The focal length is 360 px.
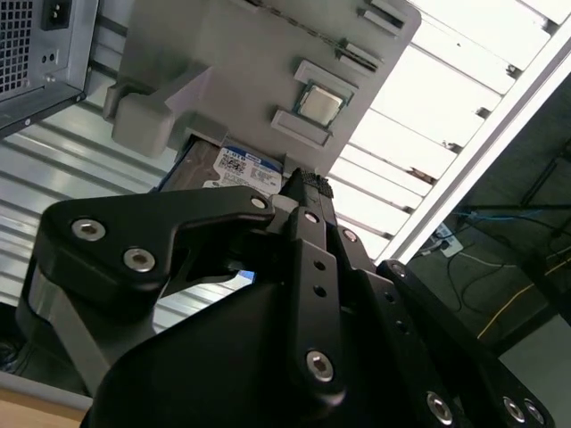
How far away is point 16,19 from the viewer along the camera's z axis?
22.9 cm

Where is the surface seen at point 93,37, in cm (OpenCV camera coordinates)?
(-16.5, -15.2, 30.2)

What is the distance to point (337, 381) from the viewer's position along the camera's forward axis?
0.063 m

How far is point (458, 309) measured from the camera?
5.192 ft

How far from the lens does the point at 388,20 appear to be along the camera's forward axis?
27.1 cm

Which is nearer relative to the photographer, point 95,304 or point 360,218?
point 95,304

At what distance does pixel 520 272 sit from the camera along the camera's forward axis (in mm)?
1460

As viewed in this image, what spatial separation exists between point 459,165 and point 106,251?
0.365m

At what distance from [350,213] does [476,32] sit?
0.669ft

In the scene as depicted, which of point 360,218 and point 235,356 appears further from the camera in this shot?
point 360,218

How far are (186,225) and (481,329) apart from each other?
1908 mm

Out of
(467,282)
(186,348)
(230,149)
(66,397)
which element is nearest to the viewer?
(186,348)

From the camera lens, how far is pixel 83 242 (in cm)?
6.9

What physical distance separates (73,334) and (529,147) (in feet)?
4.725

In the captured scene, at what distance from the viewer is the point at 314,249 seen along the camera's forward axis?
10.0cm

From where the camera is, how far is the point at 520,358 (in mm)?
1621

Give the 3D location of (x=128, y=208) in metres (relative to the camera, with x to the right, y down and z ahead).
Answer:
(-0.037, -0.001, 0.083)

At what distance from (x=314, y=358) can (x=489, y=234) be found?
149.8 cm

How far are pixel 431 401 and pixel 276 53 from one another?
0.969ft

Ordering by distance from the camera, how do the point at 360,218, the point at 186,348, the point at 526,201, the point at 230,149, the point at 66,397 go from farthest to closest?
1. the point at 526,201
2. the point at 66,397
3. the point at 360,218
4. the point at 230,149
5. the point at 186,348

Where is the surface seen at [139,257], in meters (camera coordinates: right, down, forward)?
(-0.029, 0.009, 0.072)

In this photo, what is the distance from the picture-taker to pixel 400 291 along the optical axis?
110mm

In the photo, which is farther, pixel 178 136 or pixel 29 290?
pixel 178 136
